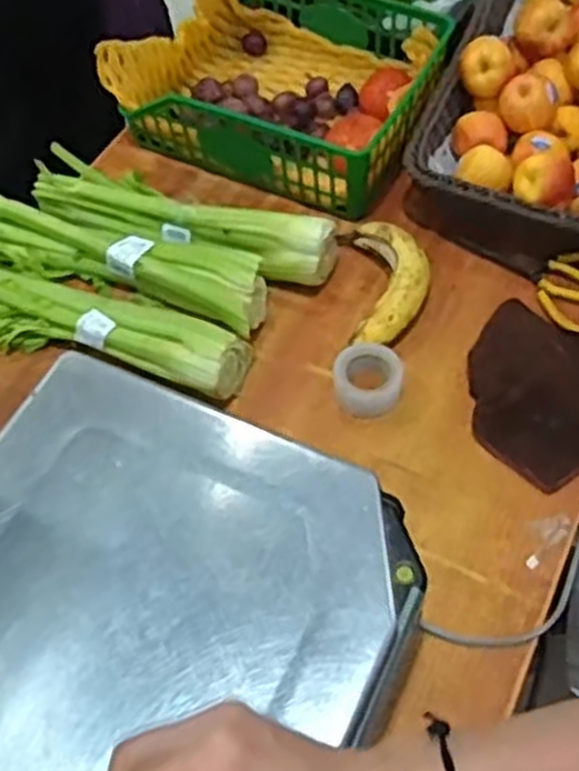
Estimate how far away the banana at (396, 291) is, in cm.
82.3
